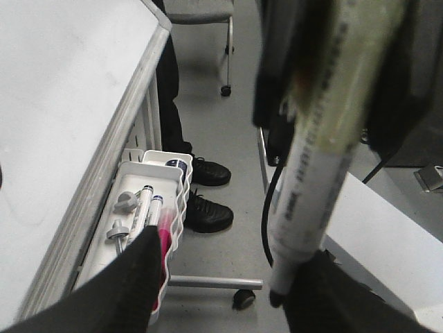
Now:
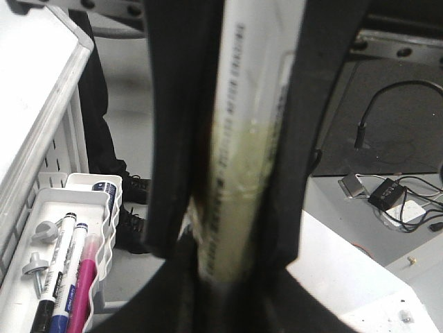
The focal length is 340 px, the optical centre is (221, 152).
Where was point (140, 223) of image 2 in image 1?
[203, 204]
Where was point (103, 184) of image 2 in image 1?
[175, 161]
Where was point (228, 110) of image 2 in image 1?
moved
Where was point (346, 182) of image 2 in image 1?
[423, 174]
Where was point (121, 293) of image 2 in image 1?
[185, 268]
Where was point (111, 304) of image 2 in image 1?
[176, 278]
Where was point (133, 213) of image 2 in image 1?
[197, 194]
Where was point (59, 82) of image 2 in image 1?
[142, 61]
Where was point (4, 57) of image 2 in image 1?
[96, 37]
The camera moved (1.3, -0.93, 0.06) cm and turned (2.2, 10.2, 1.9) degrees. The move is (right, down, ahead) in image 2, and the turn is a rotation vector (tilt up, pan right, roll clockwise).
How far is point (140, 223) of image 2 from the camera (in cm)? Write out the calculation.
In image 1: (203, 204)
Lens distortion: small
Without the rotation = (203, 204) rotated by (-2.2, -10.2, -1.9) degrees = (143, 221)
Disparity in x = 143 - 140 = 3 px, too small to triangulate
Estimated depth ≈ 122.6 cm
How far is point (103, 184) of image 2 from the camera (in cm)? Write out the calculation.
In image 1: (175, 161)
Lens distortion: small
Without the rotation = (175, 161) rotated by (-2.2, -10.2, -1.9) degrees = (112, 177)
Disparity in x = 112 - 103 = 9 px, too small to triangulate
Estimated depth ≈ 54.5 cm
